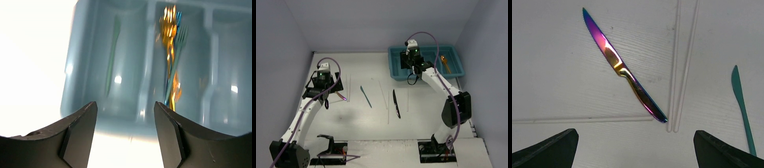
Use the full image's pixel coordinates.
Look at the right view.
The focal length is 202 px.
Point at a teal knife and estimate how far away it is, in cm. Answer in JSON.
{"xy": [743, 107], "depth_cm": 32.1}
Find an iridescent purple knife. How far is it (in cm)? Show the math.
Pixel: (621, 71)
Edges: (583, 18), (662, 122)
Apparent span = sqrt((662 - 583)^2 + (122 - 18)^2) = 131 px
Real span: about 20.1 cm
Depth = focal length * real span / apparent span = 202 * 20.1 / 131 = 31.0 cm
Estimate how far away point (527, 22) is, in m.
0.304
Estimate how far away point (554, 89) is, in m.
0.308
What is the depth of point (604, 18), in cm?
30.9
